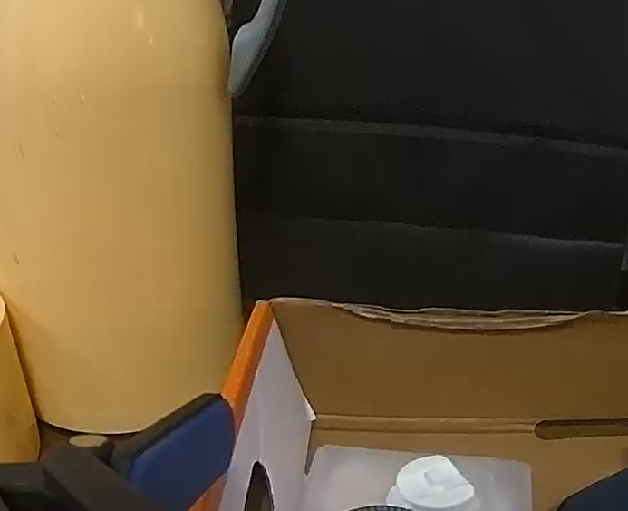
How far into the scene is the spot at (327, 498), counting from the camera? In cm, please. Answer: Around 23.0 cm.
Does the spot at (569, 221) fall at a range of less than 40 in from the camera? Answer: Yep
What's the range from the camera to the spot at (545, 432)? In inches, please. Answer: Around 12.3 in.
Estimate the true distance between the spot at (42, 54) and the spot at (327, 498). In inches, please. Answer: approx 8.2 in
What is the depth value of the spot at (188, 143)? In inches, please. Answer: About 11.8 in.
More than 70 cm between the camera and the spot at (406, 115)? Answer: Nope
